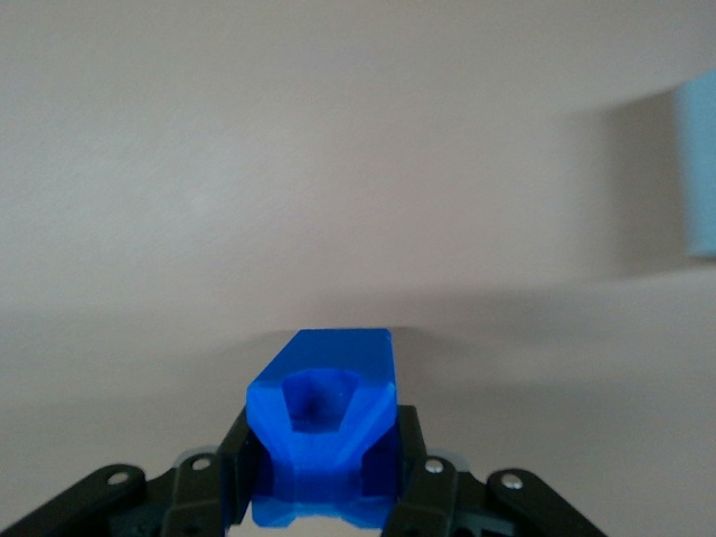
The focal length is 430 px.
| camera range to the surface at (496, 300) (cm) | 24.0 |
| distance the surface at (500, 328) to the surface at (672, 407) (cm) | 11.1 |
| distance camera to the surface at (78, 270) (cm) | 23.6 |
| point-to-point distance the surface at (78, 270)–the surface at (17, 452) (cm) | 11.0 |
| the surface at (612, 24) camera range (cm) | 23.0 |
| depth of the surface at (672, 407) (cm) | 24.5 |
